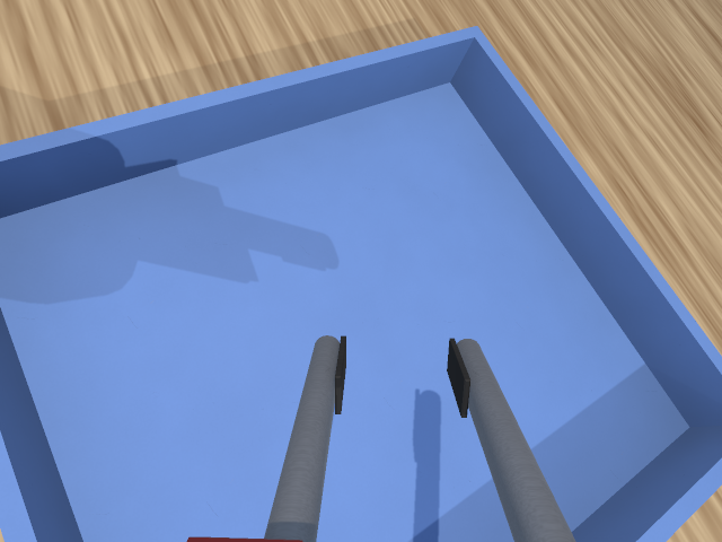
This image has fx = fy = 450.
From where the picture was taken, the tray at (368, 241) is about 9.0 in away.
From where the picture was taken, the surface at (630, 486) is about 8.2 in away.
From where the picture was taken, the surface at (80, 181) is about 7.8 in away.
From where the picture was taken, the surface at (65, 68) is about 9.0 in away.
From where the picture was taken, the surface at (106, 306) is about 7.5 in away.
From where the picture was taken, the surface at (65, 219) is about 7.8 in away.
